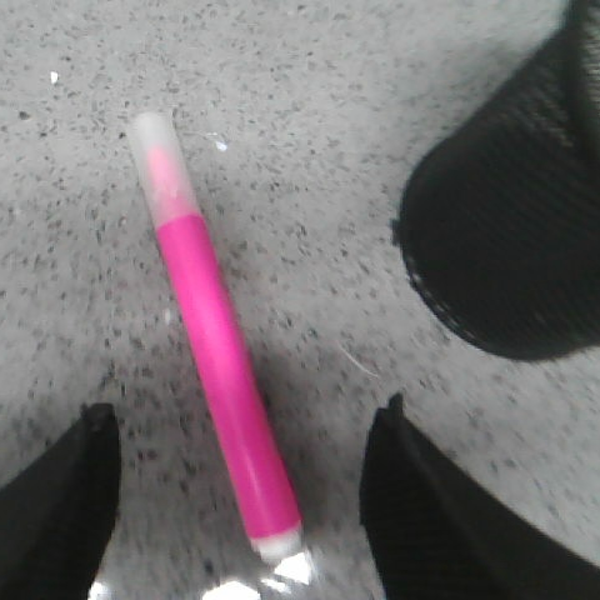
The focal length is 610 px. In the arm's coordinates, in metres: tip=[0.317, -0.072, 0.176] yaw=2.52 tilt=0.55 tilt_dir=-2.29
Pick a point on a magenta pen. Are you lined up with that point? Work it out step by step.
Magenta pen: at (265, 496)
Where the gripper would land: (226, 431)
Error right in the picture ≈ 0.011 m
Error up in the picture ≈ -0.017 m
Picture right, in the arm's axes = (cos(yaw), sin(yaw)) = (cos(2.52), sin(2.52)) = (-0.813, 0.582)
Picture up, in the arm's axes = (-sin(yaw), cos(yaw)) = (-0.582, -0.813)
Move = error right × picture right + error up × picture up = 0.011 × (-0.813, 0.582) + (-0.017) × (-0.582, -0.813) = (0.001, 0.020) m
Target = tip + move = (0.317, -0.072) + (0.001, 0.020) = (0.318, -0.052) m
Distance to move = √(0.001² + 0.020²) = 0.02002 m
Lined up (within 0.02 m)? 0.02002 ≥ 0.02, so no
